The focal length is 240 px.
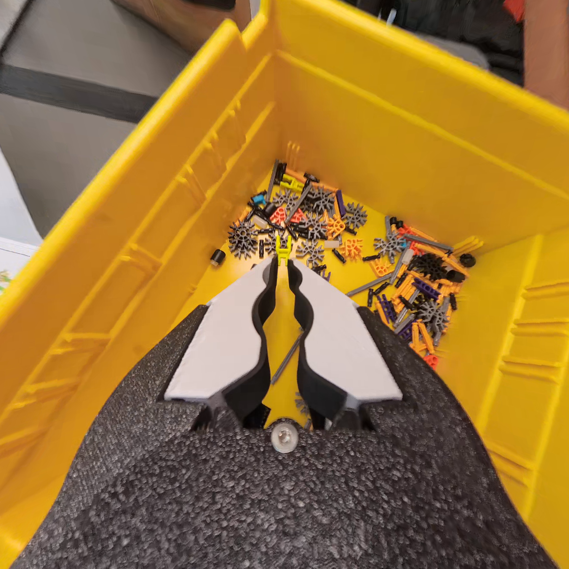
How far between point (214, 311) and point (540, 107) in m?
0.166

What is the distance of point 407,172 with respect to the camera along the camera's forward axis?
6.27 inches

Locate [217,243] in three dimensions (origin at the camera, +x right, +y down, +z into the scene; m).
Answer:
(-0.050, -0.031, 0.181)

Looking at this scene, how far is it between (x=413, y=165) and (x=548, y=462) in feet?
0.529

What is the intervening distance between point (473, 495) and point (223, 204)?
16.9cm

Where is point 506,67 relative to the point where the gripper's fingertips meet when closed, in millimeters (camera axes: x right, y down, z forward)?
(1105, -1068, 1036)

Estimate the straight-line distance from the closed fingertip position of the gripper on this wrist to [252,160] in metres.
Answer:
0.079

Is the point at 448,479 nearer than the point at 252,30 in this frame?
Yes

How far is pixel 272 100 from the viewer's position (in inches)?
6.20

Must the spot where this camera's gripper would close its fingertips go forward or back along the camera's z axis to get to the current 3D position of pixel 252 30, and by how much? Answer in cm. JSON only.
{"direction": "back", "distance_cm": 3.6}

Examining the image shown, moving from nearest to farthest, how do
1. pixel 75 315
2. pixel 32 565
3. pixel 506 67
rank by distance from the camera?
pixel 32 565
pixel 75 315
pixel 506 67

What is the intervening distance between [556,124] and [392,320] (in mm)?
130

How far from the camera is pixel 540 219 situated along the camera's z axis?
0.143m

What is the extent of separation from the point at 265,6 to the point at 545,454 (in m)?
0.240

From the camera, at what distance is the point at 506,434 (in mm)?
116

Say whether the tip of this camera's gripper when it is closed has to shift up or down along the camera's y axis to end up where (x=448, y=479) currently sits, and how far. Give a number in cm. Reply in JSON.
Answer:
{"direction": "down", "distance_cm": 5.2}

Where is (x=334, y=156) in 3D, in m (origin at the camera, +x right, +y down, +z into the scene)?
(0.037, -0.094, 0.176)

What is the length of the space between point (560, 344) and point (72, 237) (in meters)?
0.215

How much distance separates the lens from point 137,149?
0.302 ft

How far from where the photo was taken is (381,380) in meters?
0.068

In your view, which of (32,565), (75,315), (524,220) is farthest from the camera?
(524,220)

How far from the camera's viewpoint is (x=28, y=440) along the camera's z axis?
108 millimetres

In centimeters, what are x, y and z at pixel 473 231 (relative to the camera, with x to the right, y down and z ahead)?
(13.7, -3.9, 17.3)

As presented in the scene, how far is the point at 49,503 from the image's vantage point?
0.415 feet

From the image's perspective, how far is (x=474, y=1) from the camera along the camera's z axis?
4.178ft

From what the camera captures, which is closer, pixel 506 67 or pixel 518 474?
pixel 518 474

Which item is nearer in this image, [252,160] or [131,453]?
[131,453]
